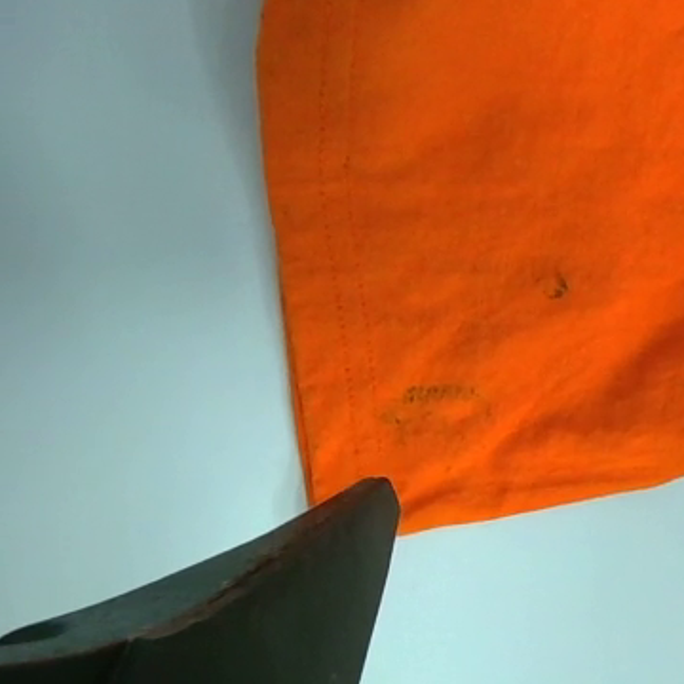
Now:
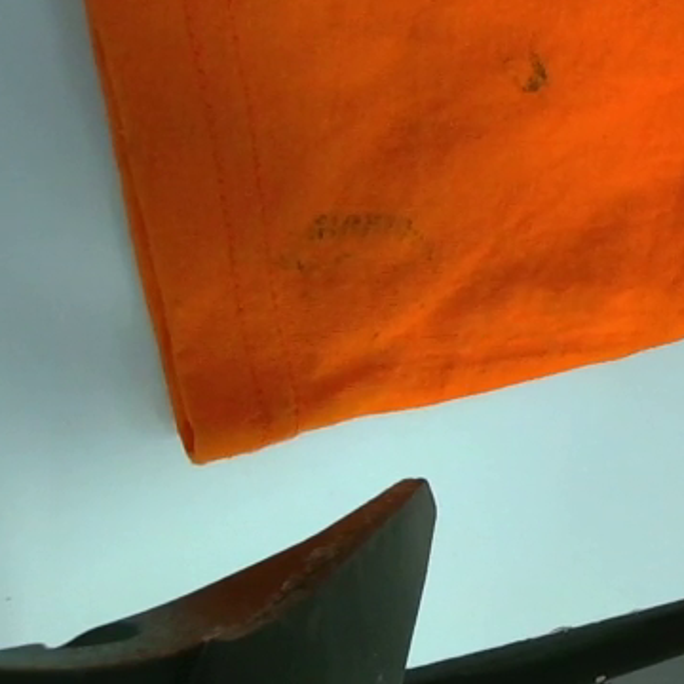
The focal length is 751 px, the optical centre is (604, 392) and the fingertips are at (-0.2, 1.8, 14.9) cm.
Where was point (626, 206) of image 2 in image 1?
[641, 371]
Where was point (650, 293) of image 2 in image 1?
[664, 436]
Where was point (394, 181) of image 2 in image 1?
[461, 363]
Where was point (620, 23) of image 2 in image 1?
[622, 247]
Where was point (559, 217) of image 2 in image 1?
[586, 380]
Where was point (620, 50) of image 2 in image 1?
[623, 264]
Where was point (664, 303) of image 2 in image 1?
[677, 443]
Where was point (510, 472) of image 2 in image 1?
[558, 577]
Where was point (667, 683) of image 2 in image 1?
out of view
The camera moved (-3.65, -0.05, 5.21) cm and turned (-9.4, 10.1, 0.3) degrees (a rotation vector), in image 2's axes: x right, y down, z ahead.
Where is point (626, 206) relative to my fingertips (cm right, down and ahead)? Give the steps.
In image 1: (641, 371)
Lens distortion: small
With the camera's turn undone = (641, 371) rotated by (9.4, -10.1, -0.3) degrees = (507, 245)
Disparity in x = 507 − 626 = -119 px
Pixels from centre = 507 − 604 = -97 px
Depth = (focal length × move right − pixels from centre × move ahead) ÷ disparity = (751 × (-3.65) − (-97) × 5.21) ÷ (-119) = (-2741.15 − (-505.37)) ÷ (-119) = -2235.78 ÷ (-119) = 18.8 cm
Right of the camera = (x − centre x) × depth ÷ focal length = (626 − 604) × 18.8 ÷ 751 = 0.6 cm
Down from the camera = (y − centre y) × depth ÷ focal length = (206 − 392) × 18.8 ÷ 751 = -4.7 cm
Offset = (right, down, depth) − fingertips = (0.6, -4.7, 18.8) − (-0.2, 1.8, 14.9) = (0.8, -6.5, 3.9) cm
Between the fingers? no
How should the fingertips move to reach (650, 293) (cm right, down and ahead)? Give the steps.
In image 1: (664, 436)
Lens distortion: small
With the camera's turn undone = (664, 436) rotated by (9.4, -10.1, -0.3) degrees = (531, 312)
Disparity in x = 531 − 650 = -119 px
Pixels from centre = 531 − 604 = -73 px
Depth = (focal length × move right − pixels from centre × move ahead) ÷ disparity = (751 × (-3.65) − (-73) × 5.21) ÷ (-119) = (-2741.15 − (-380.33)) ÷ (-119) = -2360.82 ÷ (-119) = 19.8 cm
Right of the camera = (x − centre x) × depth ÷ focal length = (650 − 604) × 19.8 ÷ 751 = 1.2 cm
Down from the camera = (y − centre y) × depth ÷ focal length = (293 − 392) × 19.8 ÷ 751 = -2.6 cm
Offset = (right, down, depth) − fingertips = (1.2, -2.6, 19.8) − (-0.2, 1.8, 14.9) = (1.4, -4.4, 4.9) cm
Between the fingers? no
